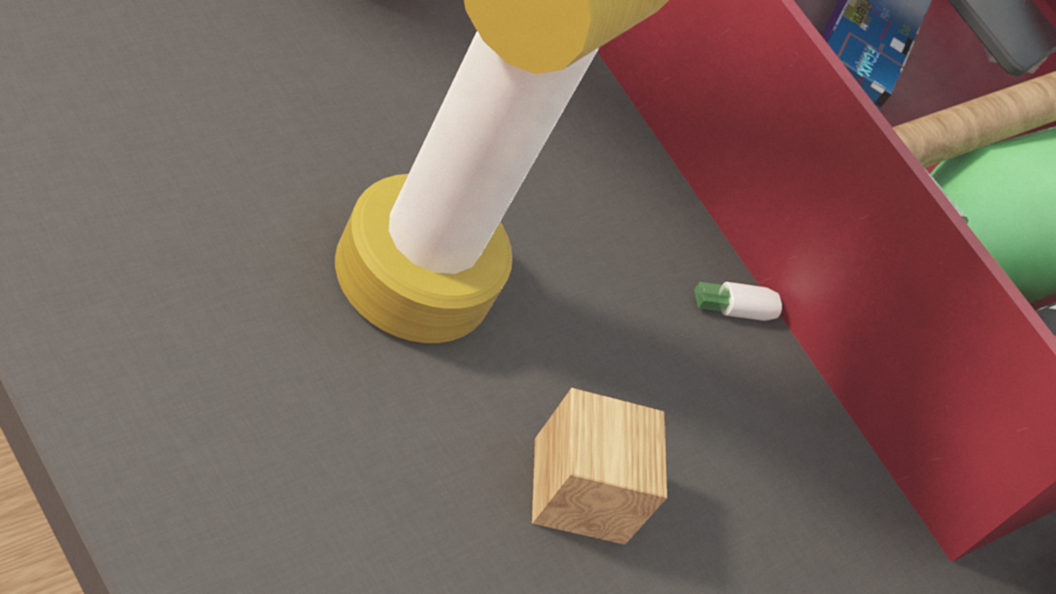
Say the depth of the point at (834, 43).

85.0 cm.

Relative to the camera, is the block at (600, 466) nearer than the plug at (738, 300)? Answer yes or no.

Yes.

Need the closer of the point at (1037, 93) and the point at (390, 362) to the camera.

The point at (390, 362).

